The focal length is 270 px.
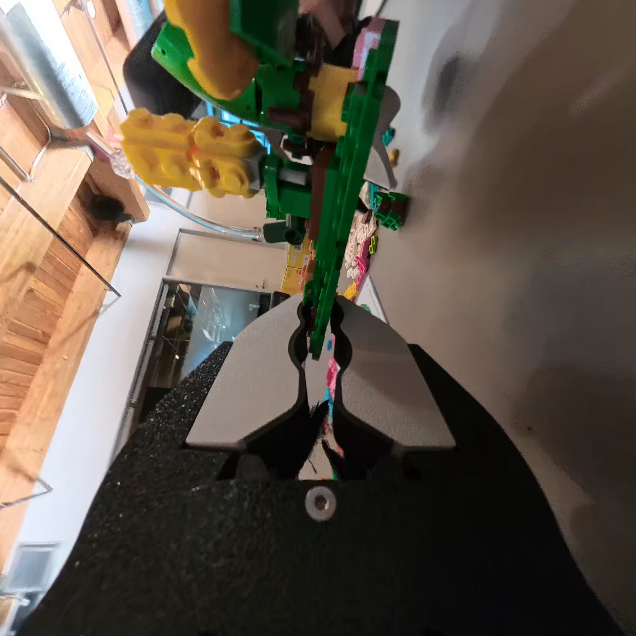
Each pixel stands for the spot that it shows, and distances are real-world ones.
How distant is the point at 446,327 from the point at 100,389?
4.439m

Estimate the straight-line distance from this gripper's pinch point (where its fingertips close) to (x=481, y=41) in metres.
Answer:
0.170

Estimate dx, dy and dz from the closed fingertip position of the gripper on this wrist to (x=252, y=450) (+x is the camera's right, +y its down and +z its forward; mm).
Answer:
(-16, 41, -80)

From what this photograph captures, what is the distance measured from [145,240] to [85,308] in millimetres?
1342

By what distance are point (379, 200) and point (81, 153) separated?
14.259 ft

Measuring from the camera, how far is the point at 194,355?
3931 mm

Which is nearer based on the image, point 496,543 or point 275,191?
point 496,543

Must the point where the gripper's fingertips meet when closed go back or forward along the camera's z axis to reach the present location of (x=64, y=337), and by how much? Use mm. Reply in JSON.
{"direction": "forward", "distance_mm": 3302}

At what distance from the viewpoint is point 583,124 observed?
9.1cm

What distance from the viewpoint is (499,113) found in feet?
0.423

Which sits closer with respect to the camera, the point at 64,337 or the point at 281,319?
the point at 281,319

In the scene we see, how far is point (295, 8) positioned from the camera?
0.066 m

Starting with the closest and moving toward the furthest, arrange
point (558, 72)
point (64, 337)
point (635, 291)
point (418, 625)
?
point (418, 625) → point (635, 291) → point (558, 72) → point (64, 337)

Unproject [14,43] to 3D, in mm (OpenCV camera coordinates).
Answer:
(-2097, -1895, 1845)

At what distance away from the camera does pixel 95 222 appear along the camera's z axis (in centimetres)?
397.3

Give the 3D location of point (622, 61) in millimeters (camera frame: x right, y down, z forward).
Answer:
(94, -79, 82)

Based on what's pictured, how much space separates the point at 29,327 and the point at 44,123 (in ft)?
7.466

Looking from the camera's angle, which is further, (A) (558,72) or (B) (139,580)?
(A) (558,72)

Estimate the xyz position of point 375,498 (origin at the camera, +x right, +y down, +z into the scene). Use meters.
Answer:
(0.011, 0.034, 0.050)

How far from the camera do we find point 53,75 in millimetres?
2052

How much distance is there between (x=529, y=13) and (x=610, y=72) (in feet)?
0.218

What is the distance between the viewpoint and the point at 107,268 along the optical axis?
3882mm

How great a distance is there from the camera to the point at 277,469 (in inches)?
3.85

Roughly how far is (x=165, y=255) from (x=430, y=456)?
4984 mm

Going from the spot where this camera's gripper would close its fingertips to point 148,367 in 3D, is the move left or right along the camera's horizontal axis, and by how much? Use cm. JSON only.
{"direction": "left", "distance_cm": 236.3}

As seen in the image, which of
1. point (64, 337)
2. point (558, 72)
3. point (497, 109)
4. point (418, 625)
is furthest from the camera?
point (64, 337)

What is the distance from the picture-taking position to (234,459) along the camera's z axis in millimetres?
62
